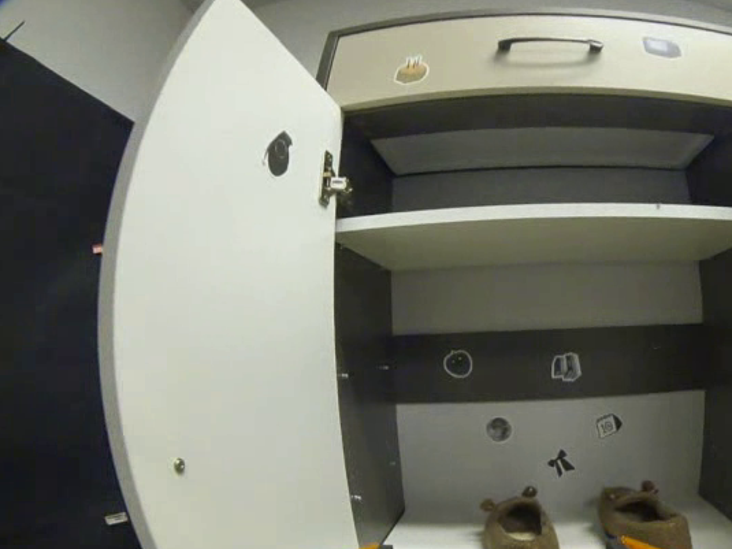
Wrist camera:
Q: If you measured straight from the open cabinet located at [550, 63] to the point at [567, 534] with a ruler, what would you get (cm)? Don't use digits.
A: Sixty-nine centimetres.
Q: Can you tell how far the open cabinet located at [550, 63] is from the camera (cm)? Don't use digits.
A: Forty-two centimetres.
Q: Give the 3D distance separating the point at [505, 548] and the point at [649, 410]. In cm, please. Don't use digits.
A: Thirty-six centimetres.
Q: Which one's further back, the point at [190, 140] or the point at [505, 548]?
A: The point at [505, 548].
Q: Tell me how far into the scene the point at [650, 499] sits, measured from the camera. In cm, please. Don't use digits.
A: Thirty-seven centimetres.
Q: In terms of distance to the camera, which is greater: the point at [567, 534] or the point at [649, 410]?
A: The point at [649, 410].
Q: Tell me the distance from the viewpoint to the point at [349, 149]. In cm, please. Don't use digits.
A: Fifty-three centimetres.
